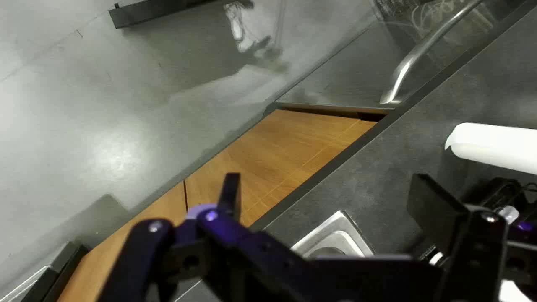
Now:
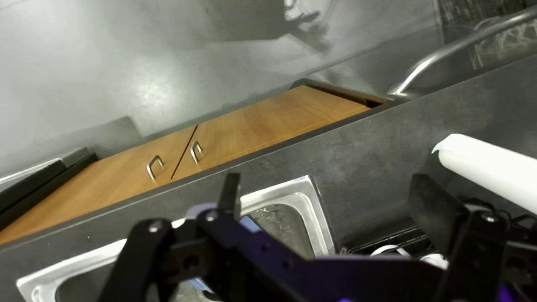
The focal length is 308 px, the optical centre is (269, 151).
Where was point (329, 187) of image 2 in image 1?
[362, 214]
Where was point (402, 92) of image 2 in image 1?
[396, 98]
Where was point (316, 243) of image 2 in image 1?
hidden
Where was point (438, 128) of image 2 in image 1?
[444, 124]
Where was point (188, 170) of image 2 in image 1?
hidden
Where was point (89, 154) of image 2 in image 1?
[76, 248]
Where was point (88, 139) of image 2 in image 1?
[70, 232]
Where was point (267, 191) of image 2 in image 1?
[305, 240]
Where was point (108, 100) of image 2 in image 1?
[81, 183]
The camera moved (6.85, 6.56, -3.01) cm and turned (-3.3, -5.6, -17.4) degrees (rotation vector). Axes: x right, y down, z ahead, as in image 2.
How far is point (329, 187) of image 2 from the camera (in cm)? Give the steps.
In image 1: (362, 214)
Lens distortion: small
Without the rotation = (362, 214) rotated by (3.3, 5.6, 17.4) degrees = (373, 228)
Parallax in x = 373 − 329 = 44 px
Pixels from centre = 373 − 269 = 104 px
Depth = (focal length × move right − pixels from centre × move ahead) / parallax = (308 × 6.85 − 104 × (-3.01)) / 44 = (2109.8 − (-313.04)) / 44 = 2422.84 / 44 = 55.1 cm
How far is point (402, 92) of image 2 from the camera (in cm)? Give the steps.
In image 1: (396, 98)
Lens distortion: small
Without the rotation = (396, 98) rotated by (3.3, 5.6, 17.4) degrees = (447, 124)
Parallax in x = 447 − 402 = 45 px
Pixels from centre = 447 − 269 = 178 px
Depth = (focal length × move right − pixels from centre × move ahead) / parallax = (308 × 6.85 − 178 × (-3.01)) / 45 = (2109.8 − (-535.78)) / 45 = 2645.58 / 45 = 58.8 cm
